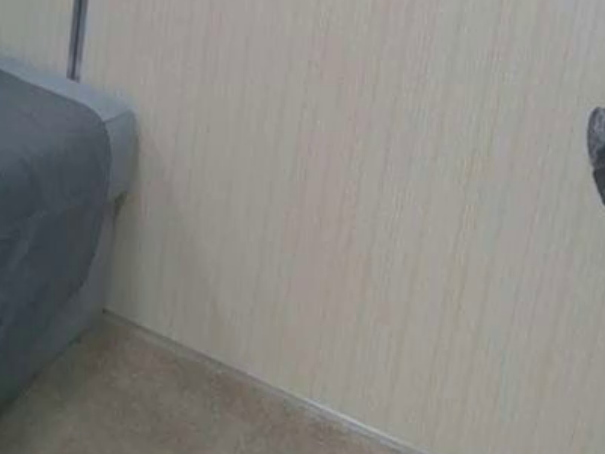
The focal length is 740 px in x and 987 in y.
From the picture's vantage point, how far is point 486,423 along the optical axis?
1.111 meters

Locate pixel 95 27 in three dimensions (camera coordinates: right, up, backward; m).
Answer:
(-0.332, 0.239, -1.137)

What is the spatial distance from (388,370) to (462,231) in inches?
7.68

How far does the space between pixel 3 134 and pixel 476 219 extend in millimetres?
633

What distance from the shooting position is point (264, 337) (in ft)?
3.842

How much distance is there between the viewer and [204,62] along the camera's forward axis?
1.102 metres

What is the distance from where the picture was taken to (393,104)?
104.4 centimetres

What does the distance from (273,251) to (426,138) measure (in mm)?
264

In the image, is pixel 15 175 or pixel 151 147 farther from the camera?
pixel 151 147

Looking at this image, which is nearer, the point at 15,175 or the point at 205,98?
the point at 15,175

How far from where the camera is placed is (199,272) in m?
1.177

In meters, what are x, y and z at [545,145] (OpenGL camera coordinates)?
(0.314, 0.083, -1.004)

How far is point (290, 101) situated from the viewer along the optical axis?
108.1 cm

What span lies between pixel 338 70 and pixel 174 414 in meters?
0.439

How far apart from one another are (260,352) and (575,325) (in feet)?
1.485

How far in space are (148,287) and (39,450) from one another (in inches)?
12.64

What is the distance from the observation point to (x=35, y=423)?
96.9 cm

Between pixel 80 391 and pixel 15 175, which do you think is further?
pixel 80 391

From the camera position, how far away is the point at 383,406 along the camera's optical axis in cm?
114.6

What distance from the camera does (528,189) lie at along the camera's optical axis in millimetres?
1022

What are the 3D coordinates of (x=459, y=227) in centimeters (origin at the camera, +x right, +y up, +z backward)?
(21.3, 0.2, -105.6)
